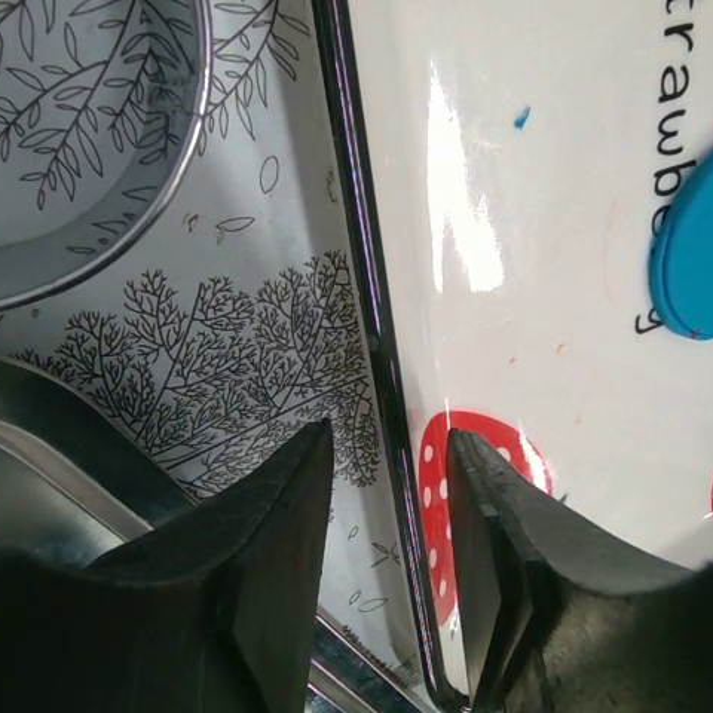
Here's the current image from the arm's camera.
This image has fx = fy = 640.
Q1. Which way is the strawberry-print tray seen at (x=536, y=125), left or right of the gripper jaws?
A1. right

Q2. After going 3cm forward, am I still short of the strawberry-print tray seen at (x=536, y=125)? True or false?
A2. true

